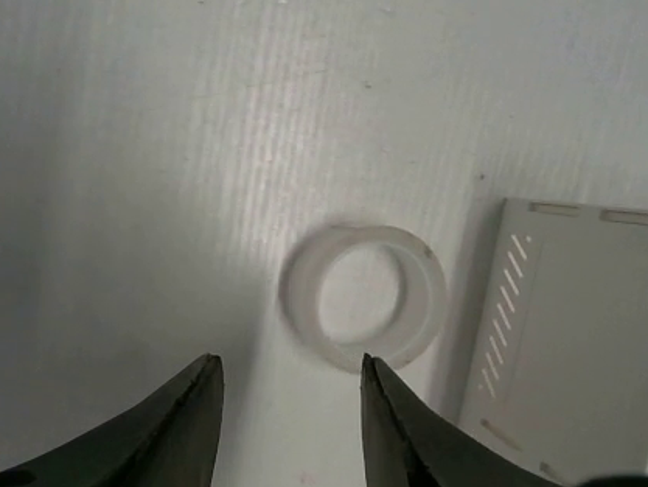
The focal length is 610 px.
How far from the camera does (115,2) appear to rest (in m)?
0.186

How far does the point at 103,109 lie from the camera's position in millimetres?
188

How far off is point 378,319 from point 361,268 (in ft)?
0.066

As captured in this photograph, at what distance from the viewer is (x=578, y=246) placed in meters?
0.189

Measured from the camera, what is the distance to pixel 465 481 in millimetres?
72

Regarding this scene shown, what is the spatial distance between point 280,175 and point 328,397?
8.2 cm

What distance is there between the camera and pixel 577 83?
232 millimetres

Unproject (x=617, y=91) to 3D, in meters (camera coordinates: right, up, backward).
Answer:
(0.111, 0.057, -0.237)

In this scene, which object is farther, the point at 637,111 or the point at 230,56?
the point at 637,111

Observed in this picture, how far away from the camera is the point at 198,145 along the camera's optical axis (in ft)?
0.646

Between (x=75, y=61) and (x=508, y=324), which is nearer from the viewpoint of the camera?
(x=75, y=61)

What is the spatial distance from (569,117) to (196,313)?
0.507 feet

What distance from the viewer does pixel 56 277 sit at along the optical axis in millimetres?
190

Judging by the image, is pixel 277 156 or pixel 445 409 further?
pixel 445 409

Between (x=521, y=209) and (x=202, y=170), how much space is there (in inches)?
4.41

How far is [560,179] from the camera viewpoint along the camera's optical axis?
23.5 centimetres

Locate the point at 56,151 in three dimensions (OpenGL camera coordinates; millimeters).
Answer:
(-81, 27, -186)

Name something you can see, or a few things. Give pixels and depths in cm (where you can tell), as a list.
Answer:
- small white ring [362, 293]
- white file rack [595, 339]: 17.6 cm
